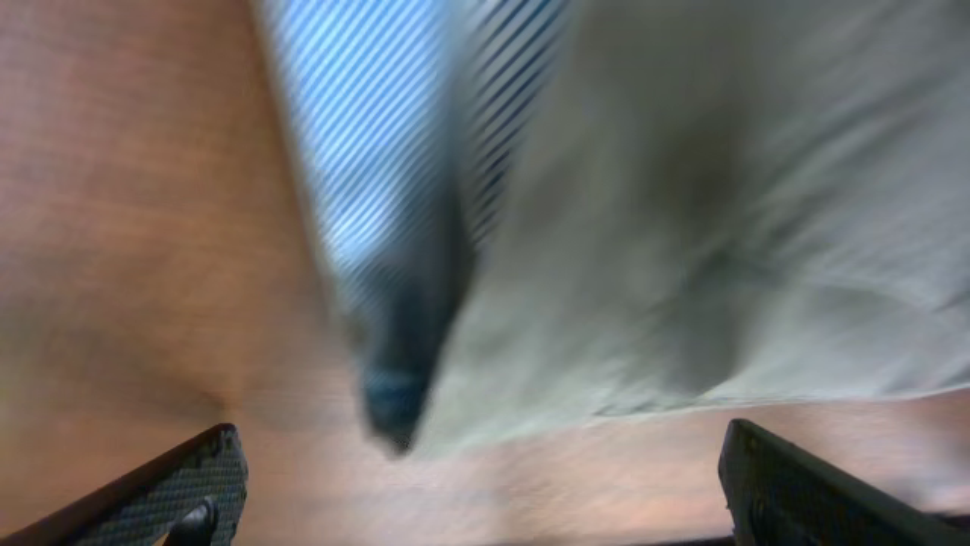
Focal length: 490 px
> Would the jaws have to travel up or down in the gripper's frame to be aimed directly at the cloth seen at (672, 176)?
Up
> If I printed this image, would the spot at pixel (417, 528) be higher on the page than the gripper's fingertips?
No
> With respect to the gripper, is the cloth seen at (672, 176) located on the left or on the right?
Right
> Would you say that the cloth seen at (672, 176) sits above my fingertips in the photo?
Yes
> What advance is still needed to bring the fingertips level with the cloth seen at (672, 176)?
9 millimeters
